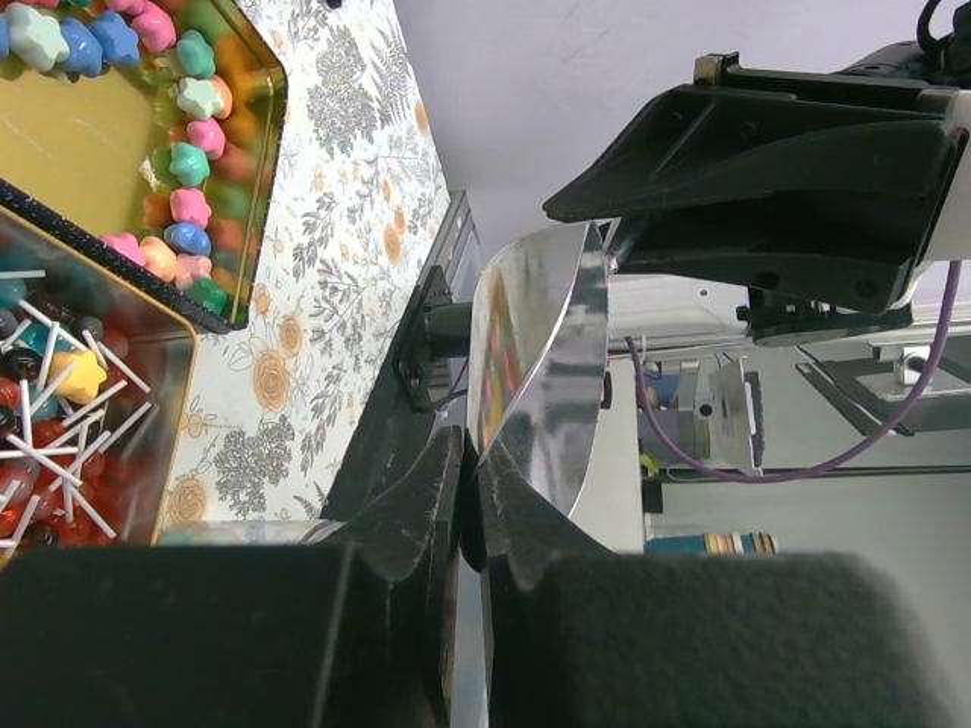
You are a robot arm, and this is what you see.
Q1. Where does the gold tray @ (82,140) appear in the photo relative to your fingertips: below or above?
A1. above

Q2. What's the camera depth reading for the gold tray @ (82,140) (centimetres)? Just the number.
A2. 27.3

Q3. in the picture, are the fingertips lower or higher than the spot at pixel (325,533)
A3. higher

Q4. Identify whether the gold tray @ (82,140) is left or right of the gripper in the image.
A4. left

